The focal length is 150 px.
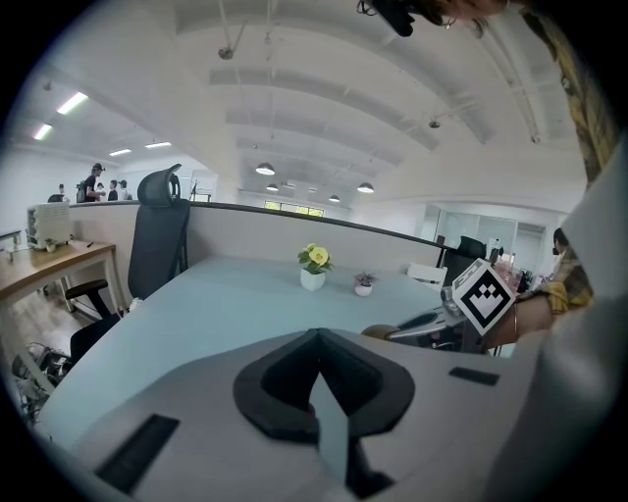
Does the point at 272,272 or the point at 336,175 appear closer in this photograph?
the point at 272,272

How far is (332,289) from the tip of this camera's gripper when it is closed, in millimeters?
433

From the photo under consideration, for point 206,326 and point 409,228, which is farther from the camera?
point 409,228

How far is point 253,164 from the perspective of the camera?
4.725 m

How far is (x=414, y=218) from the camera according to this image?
12.730 feet

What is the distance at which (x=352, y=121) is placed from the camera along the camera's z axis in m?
2.801

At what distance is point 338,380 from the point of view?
7.7 cm

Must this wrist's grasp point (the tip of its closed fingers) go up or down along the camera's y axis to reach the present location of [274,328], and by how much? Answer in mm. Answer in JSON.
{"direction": "down", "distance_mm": 111}

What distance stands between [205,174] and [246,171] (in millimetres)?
1540

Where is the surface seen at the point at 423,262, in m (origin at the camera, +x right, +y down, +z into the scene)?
(0.840, 0.076, 1.011)

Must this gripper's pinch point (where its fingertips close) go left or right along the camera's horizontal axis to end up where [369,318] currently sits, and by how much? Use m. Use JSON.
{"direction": "right", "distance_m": 0.142}

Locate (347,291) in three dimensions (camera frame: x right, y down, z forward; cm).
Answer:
(11.8, 14.6, 53.5)

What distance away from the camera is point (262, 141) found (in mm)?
3741

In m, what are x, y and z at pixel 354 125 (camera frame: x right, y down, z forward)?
(0.952, -3.147, 2.936)

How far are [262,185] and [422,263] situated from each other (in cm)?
560.6

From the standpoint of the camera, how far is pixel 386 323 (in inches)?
14.47

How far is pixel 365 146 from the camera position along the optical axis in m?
3.560

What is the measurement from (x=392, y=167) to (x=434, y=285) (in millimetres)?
4720

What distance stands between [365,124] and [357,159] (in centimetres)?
136.3

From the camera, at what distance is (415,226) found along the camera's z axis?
3.863 meters

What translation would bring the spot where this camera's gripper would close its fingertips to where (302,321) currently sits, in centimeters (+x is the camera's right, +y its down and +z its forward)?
(-4.0, 11.1, 22.5)

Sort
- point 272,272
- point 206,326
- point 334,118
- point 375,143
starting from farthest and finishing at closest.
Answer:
1. point 375,143
2. point 334,118
3. point 272,272
4. point 206,326

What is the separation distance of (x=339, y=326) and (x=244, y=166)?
6.154 meters

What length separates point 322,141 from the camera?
3.644m

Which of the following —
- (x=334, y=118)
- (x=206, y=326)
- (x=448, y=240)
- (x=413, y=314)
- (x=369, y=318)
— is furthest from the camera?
(x=448, y=240)

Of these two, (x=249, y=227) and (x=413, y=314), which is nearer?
(x=413, y=314)

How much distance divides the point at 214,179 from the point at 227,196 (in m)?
0.782
